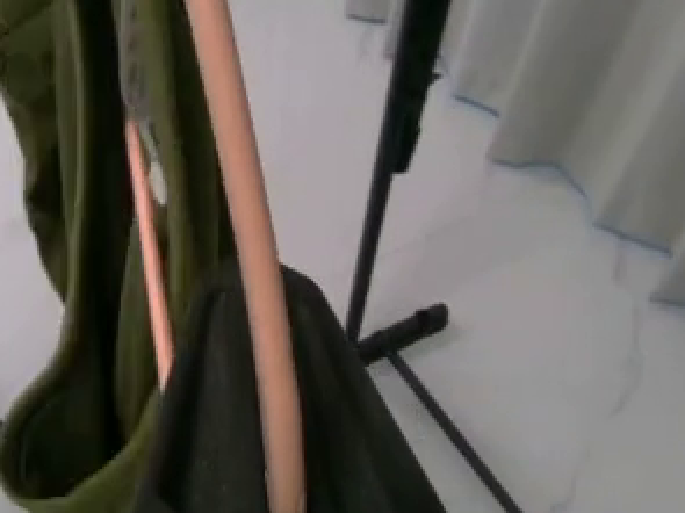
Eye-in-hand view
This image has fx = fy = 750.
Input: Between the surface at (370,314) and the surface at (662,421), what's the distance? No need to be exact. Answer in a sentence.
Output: The straight-line distance between the surface at (370,314) and the surface at (662,421) is 0.5 m.
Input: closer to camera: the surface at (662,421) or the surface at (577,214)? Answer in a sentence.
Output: In the comparison between the surface at (662,421) and the surface at (577,214), the closer to the camera is the surface at (662,421).
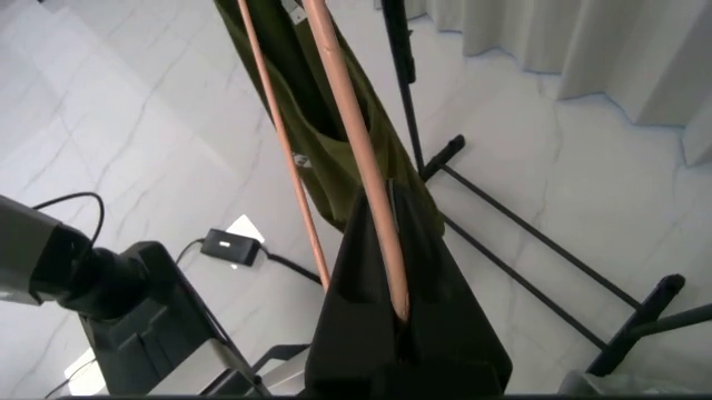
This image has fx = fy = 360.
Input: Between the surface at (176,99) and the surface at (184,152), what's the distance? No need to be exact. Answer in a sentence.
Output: The straight-line distance between the surface at (176,99) and the surface at (184,152) is 0.4 m.
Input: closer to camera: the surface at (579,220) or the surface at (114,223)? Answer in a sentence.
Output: In the comparison between the surface at (579,220) and the surface at (114,223), the closer to the camera is the surface at (579,220).
